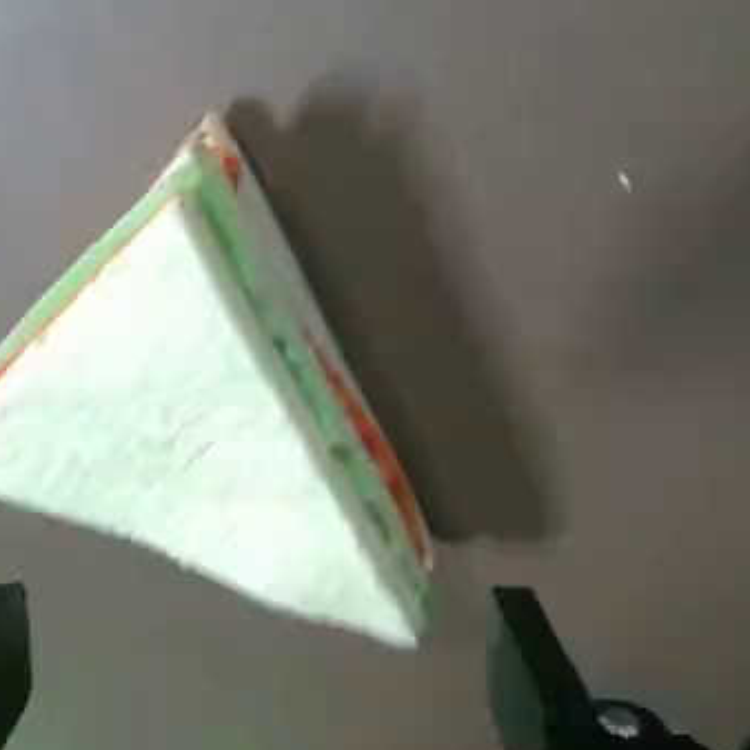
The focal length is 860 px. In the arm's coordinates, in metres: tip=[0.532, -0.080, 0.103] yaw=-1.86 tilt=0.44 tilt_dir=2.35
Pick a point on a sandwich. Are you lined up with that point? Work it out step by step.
Sandwich: at (200, 411)
Where the gripper would land: (341, 385)
Error right in the image ≈ -0.029 m
Error up in the image ≈ 0.001 m
Image right, in the arm's axes = (cos(yaw), sin(yaw)) = (cos(-1.86), sin(-1.86)) = (-0.285, -0.958)
Image up, in the arm's axes = (-sin(yaw), cos(yaw)) = (0.958, -0.285)
Move = error right × image right + error up × image up = -0.029 × (-0.285, -0.958) + 0.001 × (0.958, -0.285) = (0.009, 0.027) m
Target = tip + move = (0.532, -0.080) + (0.009, 0.027) = (0.541, -0.053) m
Length of the move = √(0.009² + 0.027²) = 0.028 m
Lined up (within 0.02 m)? 0.028 ≥ 0.02, so no
